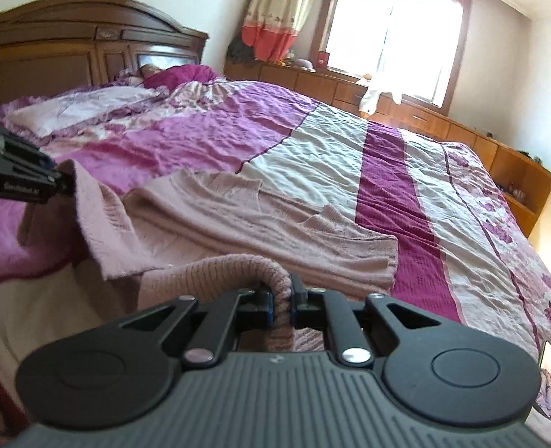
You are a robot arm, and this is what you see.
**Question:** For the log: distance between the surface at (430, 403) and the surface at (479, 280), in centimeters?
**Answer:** Measured point to point, the surface at (430, 403) and the surface at (479, 280) are 51.4 centimeters apart.

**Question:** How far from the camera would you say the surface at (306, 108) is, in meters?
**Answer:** The surface at (306, 108) appears at a camera distance of 1.313 meters.

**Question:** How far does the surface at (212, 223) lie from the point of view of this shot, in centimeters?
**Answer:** The distance between the lens and the surface at (212, 223) is 39.5 centimeters.

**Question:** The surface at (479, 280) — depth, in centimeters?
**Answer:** Measured from the camera, the surface at (479, 280) is 39.8 centimeters away.

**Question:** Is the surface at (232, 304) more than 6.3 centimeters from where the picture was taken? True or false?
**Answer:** true

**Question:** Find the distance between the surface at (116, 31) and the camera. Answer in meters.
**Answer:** From where the picture was taken, the surface at (116, 31) is about 1.078 meters away.

